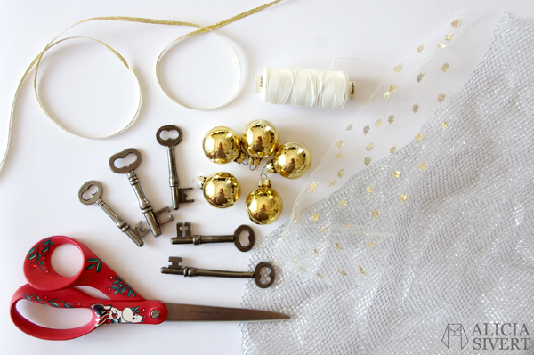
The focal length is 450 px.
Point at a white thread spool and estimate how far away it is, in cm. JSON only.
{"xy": [305, 87], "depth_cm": 33.3}
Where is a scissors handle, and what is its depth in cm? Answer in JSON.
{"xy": [83, 302], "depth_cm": 33.5}
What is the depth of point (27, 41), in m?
0.351
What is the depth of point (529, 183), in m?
0.354
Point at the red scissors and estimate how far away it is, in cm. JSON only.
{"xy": [103, 308], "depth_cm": 33.2}
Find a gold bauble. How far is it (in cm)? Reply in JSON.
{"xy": [263, 204], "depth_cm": 32.8}
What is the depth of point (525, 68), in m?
0.350
